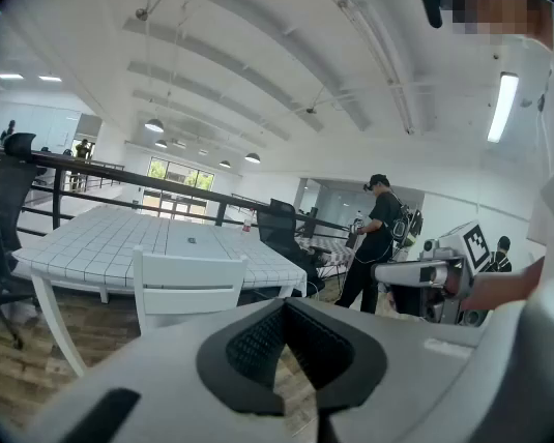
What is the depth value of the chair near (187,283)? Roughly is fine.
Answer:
0.5m
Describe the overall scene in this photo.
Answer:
A wide-angle view shows a bright, white-walled room with a wood-look floor, a table with a white grid-patterned covering, and several chairs. A person in dark clothes and a cap stands toward the right wearing a backpack, and other people are visible farther away. Dark gripper jaws are in the foreground, and a dark railing runs behind the table.
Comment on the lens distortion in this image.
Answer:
The image has strong fisheye-style distortion, with straight lines such as the ceiling beams appearing curved.
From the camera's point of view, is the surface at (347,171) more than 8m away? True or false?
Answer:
false
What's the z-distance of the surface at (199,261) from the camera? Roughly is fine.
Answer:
0.5m
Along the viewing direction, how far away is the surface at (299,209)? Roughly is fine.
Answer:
4.9m
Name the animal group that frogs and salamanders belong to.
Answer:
Frogs and salamanders are amphibians.
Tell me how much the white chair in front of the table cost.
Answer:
The photo can't show what the white chair cost, so I can't tell.
